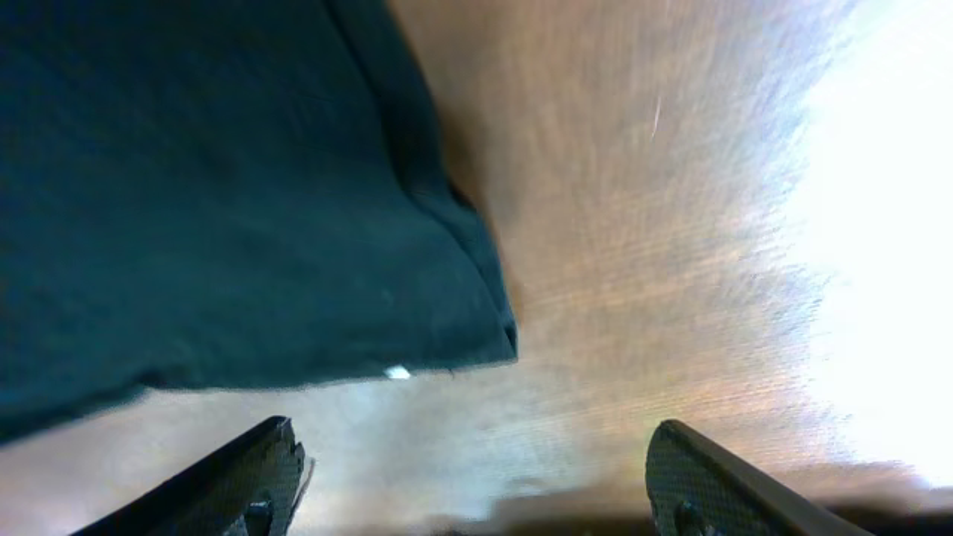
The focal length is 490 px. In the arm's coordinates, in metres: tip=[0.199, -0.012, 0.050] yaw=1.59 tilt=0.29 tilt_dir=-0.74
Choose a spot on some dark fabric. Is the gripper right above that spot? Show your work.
Dark fabric: pixel (246, 246)
Going straight down, the gripper lands at: (515, 262)
Gap right in the image ≈ -0.087 m
Gap up in the image ≈ -0.004 m
Image right, in the arm's axes = (cos(yaw), sin(yaw)) = (cos(1.59), sin(1.59)) = (-0.019, 1.000)
Image up, in the arm's axes = (-sin(yaw), cos(yaw)) = (-1.000, -0.019)
Move = gap right × image right + gap up × image up = -0.087 × (-0.019, 1.000) + (-0.004) × (-1.000, -0.019) = (0.006, -0.087) m
Goal = tip + move = (0.199, -0.012) + (0.006, -0.087) = (0.205, -0.099) m
Length of the move = √(0.006² + (-0.087)²) = 0.087 m
Lined up (within 0.02 m)? 0.087 ≥ 0.02, so no
